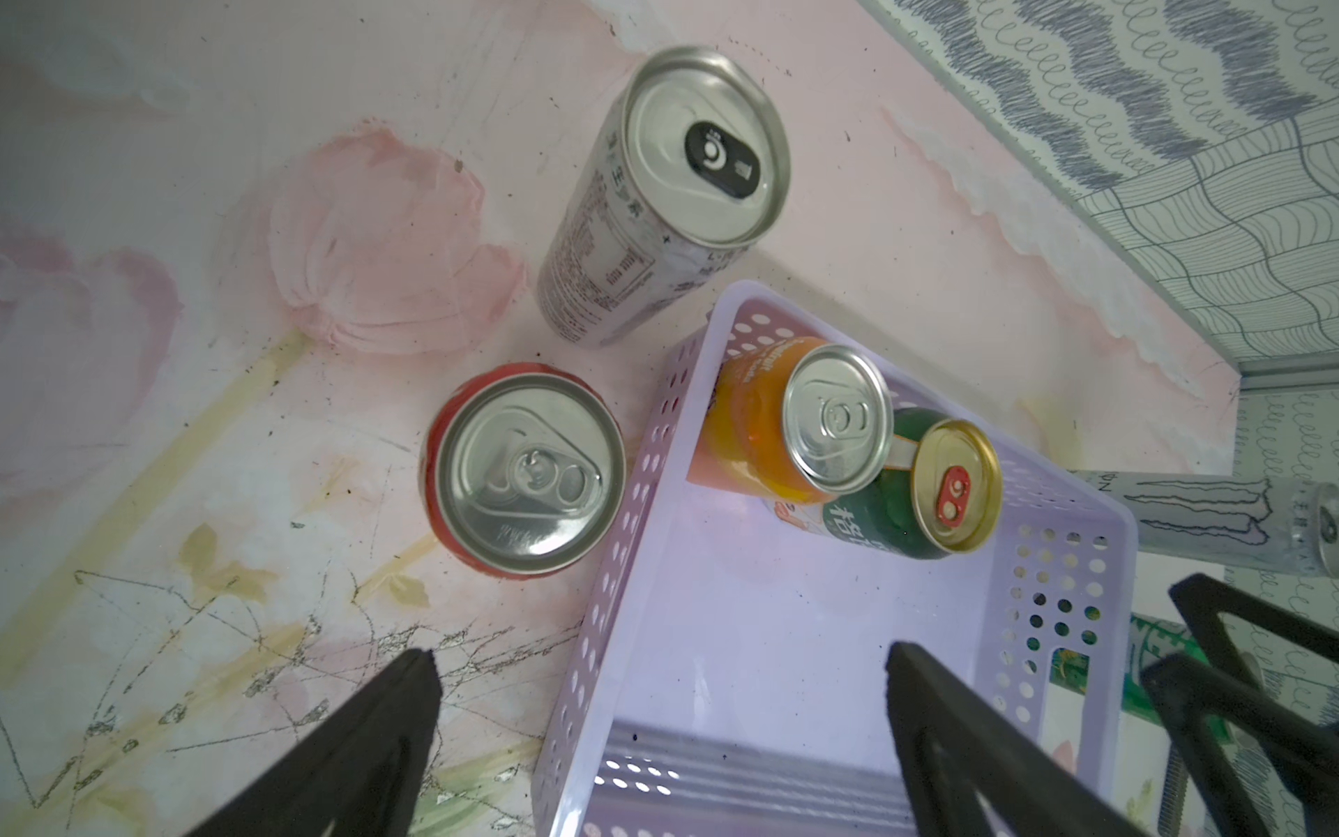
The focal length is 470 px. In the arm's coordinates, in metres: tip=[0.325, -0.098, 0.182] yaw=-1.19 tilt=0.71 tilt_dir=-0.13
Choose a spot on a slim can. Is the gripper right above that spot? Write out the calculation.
Slim can: at (523, 469)
Spot straight below the gripper: (537, 553)
Offset right in the picture ≈ -0.023 m
Offset up in the picture ≈ 0.039 m
Picture right, in the arm's axes = (cos(yaw), sin(yaw)) = (cos(-1.19), sin(-1.19)) = (0.372, -0.928)
Picture up, in the arm's axes = (-sin(yaw), cos(yaw)) = (0.928, 0.372)
Move = offset right × picture right + offset up × picture up = -0.023 × (0.372, -0.928) + 0.039 × (0.928, 0.372) = (0.028, 0.036) m
Target = tip + move = (0.325, -0.098) + (0.028, 0.036) = (0.353, -0.062) m
Length of the move = √(0.028² + 0.036²) = 0.046 m
Lined up (within 0.02 m)? 0.046 ≥ 0.02, so no
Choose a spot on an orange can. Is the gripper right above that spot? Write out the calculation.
Orange can: at (797, 428)
Spot straight below the gripper: (537, 553)
Offset right in the picture ≈ 0.074 m
Offset up in the picture ≈ 0.054 m
Picture right, in the arm's axes = (cos(yaw), sin(yaw)) = (cos(-1.19), sin(-1.19)) = (0.372, -0.928)
Picture up, in the arm's axes = (-sin(yaw), cos(yaw)) = (0.928, 0.372)
Move = offset right × picture right + offset up × picture up = 0.074 × (0.372, -0.928) + 0.054 × (0.928, 0.372) = (0.078, -0.049) m
Target = tip + move = (0.325, -0.098) + (0.078, -0.049) = (0.403, -0.147) m
Length of the move = √(0.078² + (-0.049)²) = 0.092 m
Lined up (within 0.02 m)? 0.092 ≥ 0.02, so no
